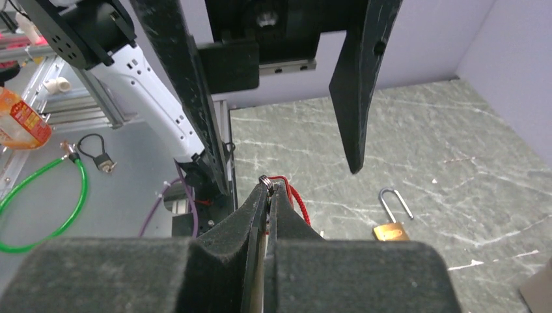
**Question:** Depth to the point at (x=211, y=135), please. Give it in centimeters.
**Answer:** around 16.7 centimetres

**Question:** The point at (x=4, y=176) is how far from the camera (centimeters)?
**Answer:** around 66.6 centimetres

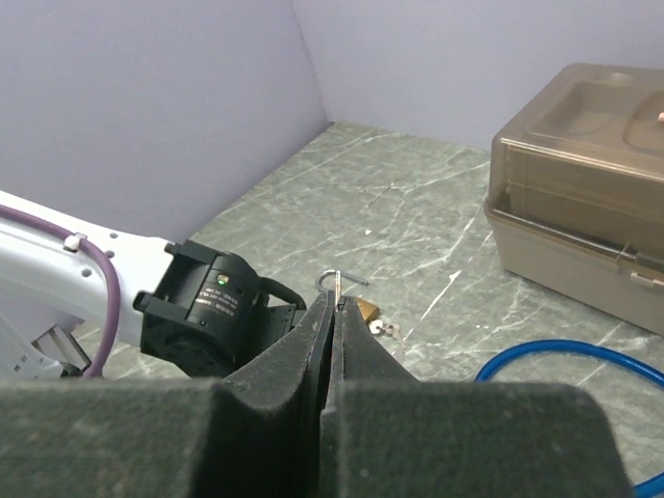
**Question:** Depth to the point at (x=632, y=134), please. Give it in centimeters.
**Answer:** around 42.2 centimetres

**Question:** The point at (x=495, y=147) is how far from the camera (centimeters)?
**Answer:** around 49.5 centimetres

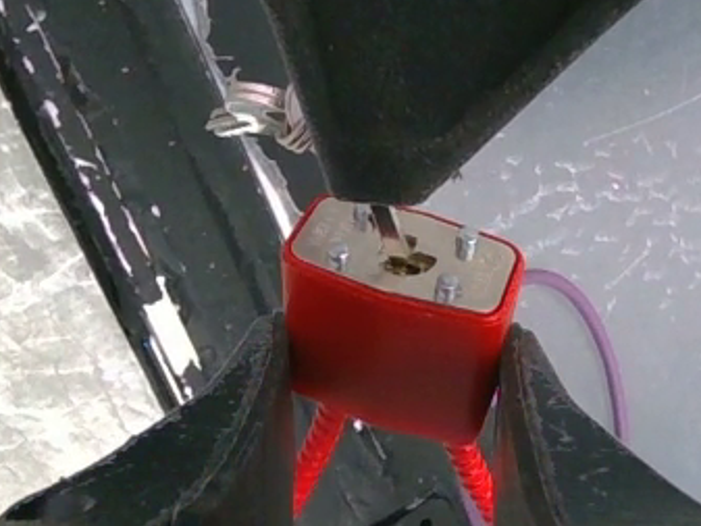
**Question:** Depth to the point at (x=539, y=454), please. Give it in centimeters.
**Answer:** around 9.0 centimetres

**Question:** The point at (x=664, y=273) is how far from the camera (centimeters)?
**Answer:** around 46.3 centimetres

